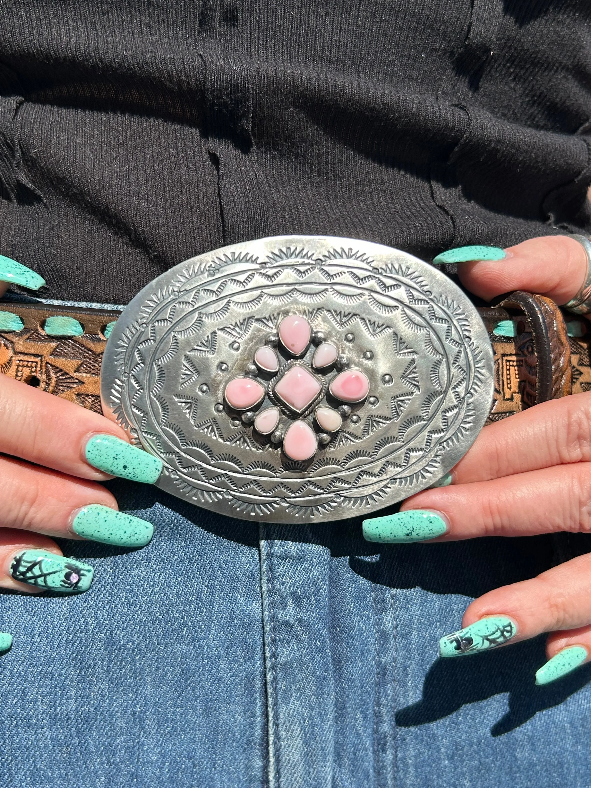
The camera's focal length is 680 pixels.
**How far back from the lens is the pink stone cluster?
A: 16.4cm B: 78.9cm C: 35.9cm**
A: 16.4cm

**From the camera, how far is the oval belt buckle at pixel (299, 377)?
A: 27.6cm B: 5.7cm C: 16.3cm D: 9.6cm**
C: 16.3cm

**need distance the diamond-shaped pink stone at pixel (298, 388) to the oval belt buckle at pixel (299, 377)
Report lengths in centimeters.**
0.3cm

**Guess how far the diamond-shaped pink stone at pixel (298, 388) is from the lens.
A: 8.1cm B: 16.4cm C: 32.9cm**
B: 16.4cm

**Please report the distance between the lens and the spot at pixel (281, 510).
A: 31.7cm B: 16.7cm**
B: 16.7cm

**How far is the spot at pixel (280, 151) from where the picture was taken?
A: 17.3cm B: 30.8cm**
A: 17.3cm

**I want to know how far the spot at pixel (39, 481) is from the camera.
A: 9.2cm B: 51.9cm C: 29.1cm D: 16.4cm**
D: 16.4cm

